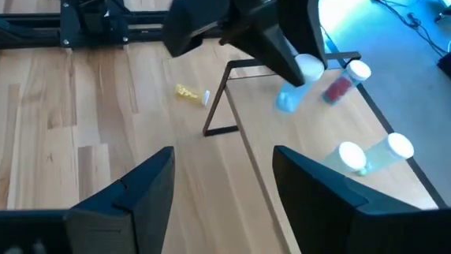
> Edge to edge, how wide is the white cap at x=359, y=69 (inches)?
Looks like 1.0 in.
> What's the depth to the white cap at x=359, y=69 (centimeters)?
It's about 29.8 cm away.
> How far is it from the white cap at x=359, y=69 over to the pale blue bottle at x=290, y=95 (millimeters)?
About 86 mm.
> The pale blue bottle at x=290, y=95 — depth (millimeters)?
Around 300 mm.
